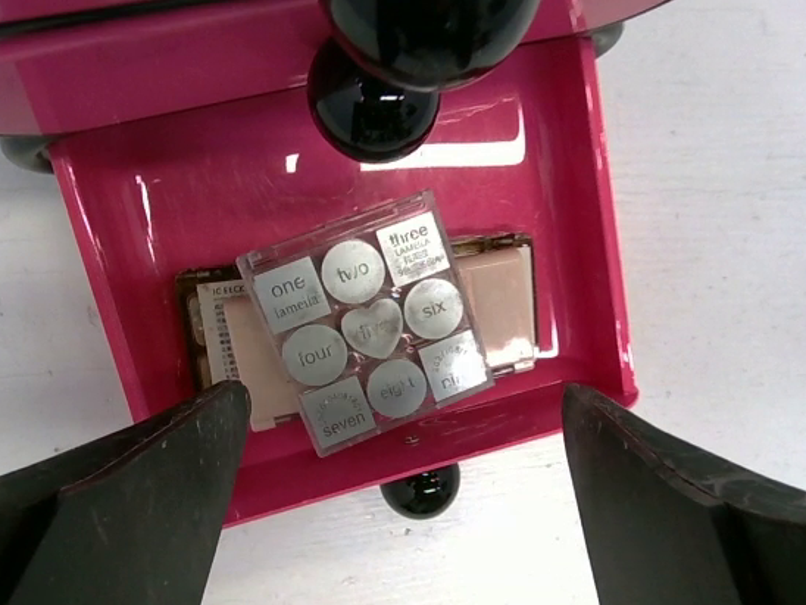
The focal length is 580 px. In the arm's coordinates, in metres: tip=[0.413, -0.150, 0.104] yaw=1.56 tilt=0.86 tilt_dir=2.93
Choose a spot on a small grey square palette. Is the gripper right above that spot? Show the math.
Small grey square palette: at (364, 324)
Spot straight below the gripper: (378, 378)
Gap right in the image ~ -0.005 m
Gap up in the image ~ 0.018 m
Image right, in the arm's axes = (cos(yaw), sin(yaw)) = (cos(1.56), sin(1.56)) = (0.011, 1.000)
Image up, in the arm's axes = (-sin(yaw), cos(yaw)) = (-1.000, 0.011)
Move = gap right * image right + gap up * image up = -0.005 * (0.011, 1.000) + 0.018 * (-1.000, 0.011) = (-0.018, -0.005) m
Target = tip + move = (0.413, -0.150) + (-0.018, -0.005) = (0.395, -0.155) m
Distance to move = sqrt((-0.018)**2 + (-0.005)**2) = 0.019 m
Lined up (within 0.02 m)? 0.019 < 0.02, so yes
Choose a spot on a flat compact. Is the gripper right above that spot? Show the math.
Flat compact: at (216, 342)
Spot straight below the gripper: (378, 378)
Gap right in the image ~ -0.053 m
Gap up in the image ~ 0.011 m
Image right, in the arm's axes = (cos(yaw), sin(yaw)) = (cos(1.56), sin(1.56)) = (0.011, 1.000)
Image up, in the arm's axes = (-sin(yaw), cos(yaw)) = (-1.000, 0.011)
Move = gap right * image right + gap up * image up = -0.053 * (0.011, 1.000) + 0.011 * (-1.000, 0.011) = (-0.012, -0.053) m
Target = tip + move = (0.413, -0.150) + (-0.012, -0.053) = (0.401, -0.203) m
Distance to move = sqrt((-0.012)**2 + (-0.053)**2) = 0.054 m
Lined up (within 0.02 m)? 0.054 >= 0.02, so no
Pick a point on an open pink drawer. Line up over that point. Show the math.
Open pink drawer: at (581, 224)
Spot straight below the gripper: (378, 378)
Gap right in the image ~ 0.077 m
Gap up in the image ~ 0.055 m
Image right, in the arm's axes = (cos(yaw), sin(yaw)) = (cos(1.56), sin(1.56)) = (0.011, 1.000)
Image up, in the arm's axes = (-sin(yaw), cos(yaw)) = (-1.000, 0.011)
Move = gap right * image right + gap up * image up = 0.077 * (0.011, 1.000) + 0.055 * (-1.000, 0.011) = (-0.054, 0.078) m
Target = tip + move = (0.413, -0.150) + (-0.054, 0.078) = (0.359, -0.072) m
Distance to move = sqrt((-0.054)**2 + 0.078**2) = 0.095 m
Lined up before moving (within 0.02 m)? 0.095 >= 0.02, so no
